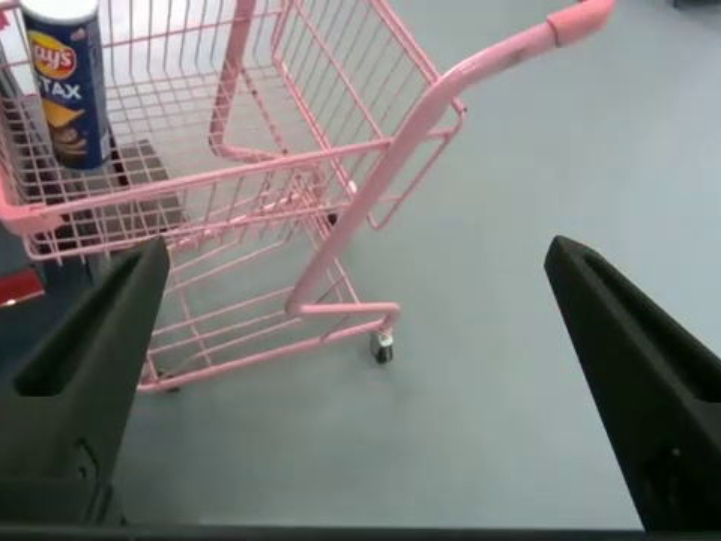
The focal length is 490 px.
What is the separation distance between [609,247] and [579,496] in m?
0.716

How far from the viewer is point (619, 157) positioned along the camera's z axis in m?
1.707

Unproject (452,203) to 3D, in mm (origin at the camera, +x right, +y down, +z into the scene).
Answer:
(260, -190, 1449)

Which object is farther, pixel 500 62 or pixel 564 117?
pixel 564 117

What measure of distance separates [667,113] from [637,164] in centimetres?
31.9

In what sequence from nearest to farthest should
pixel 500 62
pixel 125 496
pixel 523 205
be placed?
pixel 500 62
pixel 125 496
pixel 523 205

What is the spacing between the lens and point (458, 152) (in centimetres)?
154.1

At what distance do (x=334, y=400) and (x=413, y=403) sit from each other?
0.613 ft

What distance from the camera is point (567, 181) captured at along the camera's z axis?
159.8 centimetres

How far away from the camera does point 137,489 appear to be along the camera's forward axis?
96.9 cm

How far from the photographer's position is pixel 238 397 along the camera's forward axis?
3.573 feet

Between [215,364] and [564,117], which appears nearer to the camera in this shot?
[215,364]

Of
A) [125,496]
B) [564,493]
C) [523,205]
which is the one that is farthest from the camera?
[523,205]

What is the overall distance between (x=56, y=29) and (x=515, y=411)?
3.785 ft

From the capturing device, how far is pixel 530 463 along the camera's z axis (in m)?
1.165

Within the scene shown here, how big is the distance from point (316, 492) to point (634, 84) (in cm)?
179.9

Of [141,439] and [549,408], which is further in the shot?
[549,408]

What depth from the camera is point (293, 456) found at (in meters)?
1.062

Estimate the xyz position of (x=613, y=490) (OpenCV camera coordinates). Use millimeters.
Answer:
(569, 500, 1180)

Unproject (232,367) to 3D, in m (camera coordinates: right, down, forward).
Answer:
(-0.262, 0.198, 0.993)

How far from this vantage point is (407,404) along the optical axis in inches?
45.81

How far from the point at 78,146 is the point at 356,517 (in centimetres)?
86.8

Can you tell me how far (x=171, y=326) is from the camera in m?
1.079
